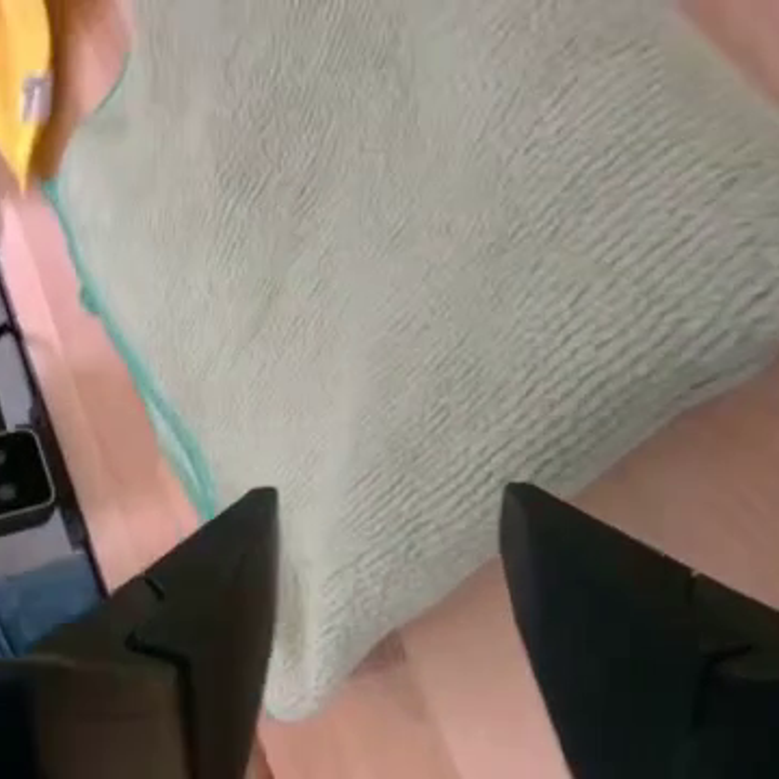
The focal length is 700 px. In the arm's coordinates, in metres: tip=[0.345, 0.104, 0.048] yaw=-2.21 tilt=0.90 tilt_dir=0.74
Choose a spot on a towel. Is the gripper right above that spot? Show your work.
Towel: at (459, 226)
Where the gripper would land: (537, 463)
Gap right in the image ≈ -0.028 m
Gap up in the image ≈ 0.044 m
Image right, in the arm's axes = (cos(yaw), sin(yaw)) = (cos(-2.21), sin(-2.21)) = (-0.597, -0.803)
Image up, in the arm's axes = (-sin(yaw), cos(yaw)) = (0.803, -0.597)
Move = gap right × image right + gap up × image up = -0.028 × (-0.597, -0.803) + 0.044 × (0.803, -0.597) = (0.052, -0.004) m
Goal = tip + move = (0.345, 0.104) + (0.052, -0.004) = (0.397, 0.100) m
Length of the move = √(0.052² + (-0.004)²) = 0.052 m
Lined up (within 0.02 m)? 0.052 ≥ 0.02, so no
